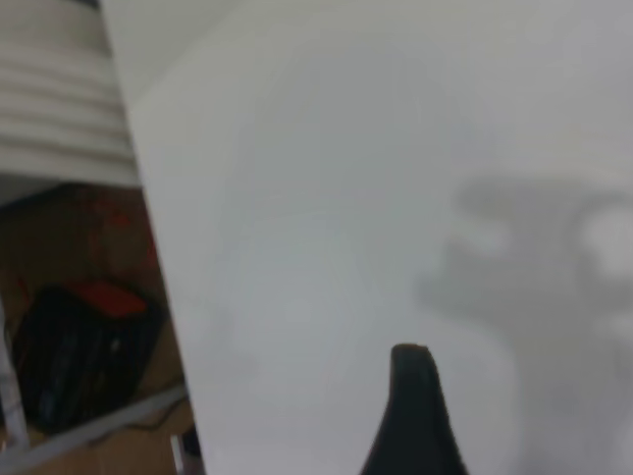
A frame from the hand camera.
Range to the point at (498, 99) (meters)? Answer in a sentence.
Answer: The point at (498, 99) lies at roughly 0.516 m from the camera.
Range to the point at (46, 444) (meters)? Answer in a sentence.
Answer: Looking through the camera, the point at (46, 444) is about 1.119 m away.
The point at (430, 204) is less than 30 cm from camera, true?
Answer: nope
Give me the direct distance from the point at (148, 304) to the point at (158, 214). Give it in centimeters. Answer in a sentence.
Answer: distance from the point at (148, 304) to the point at (158, 214) is roughly 95.3 cm
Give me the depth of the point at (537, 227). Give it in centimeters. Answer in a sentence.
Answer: From where the picture was taken, the point at (537, 227) is about 50.6 cm away.
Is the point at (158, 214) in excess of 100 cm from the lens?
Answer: nope
